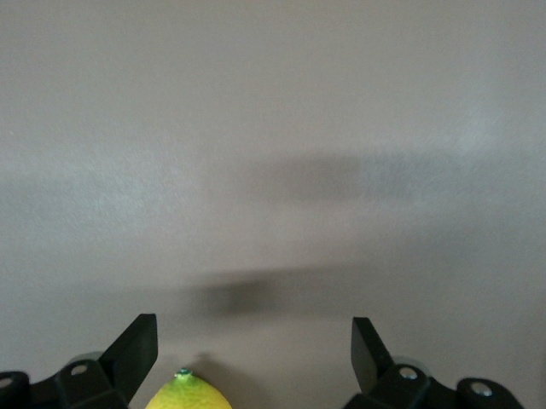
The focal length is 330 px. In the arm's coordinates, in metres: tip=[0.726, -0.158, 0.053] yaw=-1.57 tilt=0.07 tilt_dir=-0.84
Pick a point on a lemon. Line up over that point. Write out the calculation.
Lemon: pixel (186, 391)
Where the gripper would land: (255, 298)
Error right in the image ≈ -0.041 m
Error up in the image ≈ -0.045 m
Image right, in the arm's axes = (cos(yaw), sin(yaw)) = (cos(-1.57), sin(-1.57)) = (0.001, -1.000)
Image up, in the arm's axes = (-sin(yaw), cos(yaw)) = (1.000, 0.001)
Move = error right * image right + error up * image up = -0.041 * (0.001, -1.000) + (-0.045) * (1.000, 0.001) = (-0.045, 0.041) m
Goal = tip + move = (0.726, -0.158) + (-0.045, 0.041) = (0.681, -0.117) m
Length of the move = sqrt((-0.045)^2 + 0.041^2) = 0.061 m
Lined up to begin with (within 0.02 m)? 0.061 >= 0.02, so no
